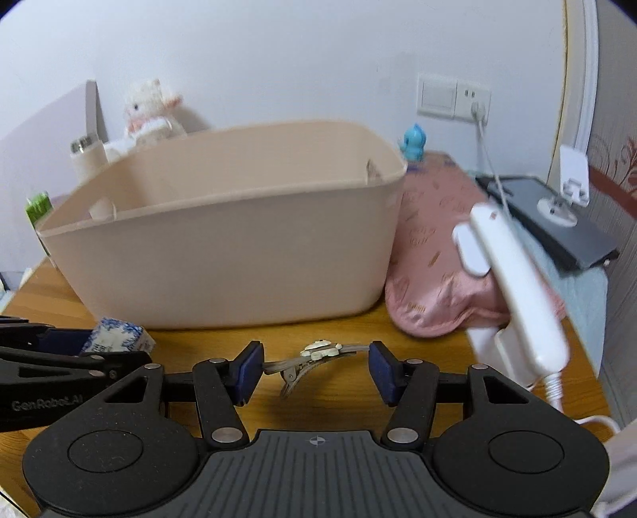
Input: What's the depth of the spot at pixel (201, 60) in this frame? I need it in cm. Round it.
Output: 48
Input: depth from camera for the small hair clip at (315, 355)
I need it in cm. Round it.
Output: 14
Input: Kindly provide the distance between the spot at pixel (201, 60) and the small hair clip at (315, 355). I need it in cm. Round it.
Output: 66
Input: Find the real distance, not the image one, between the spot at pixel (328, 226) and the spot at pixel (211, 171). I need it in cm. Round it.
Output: 23
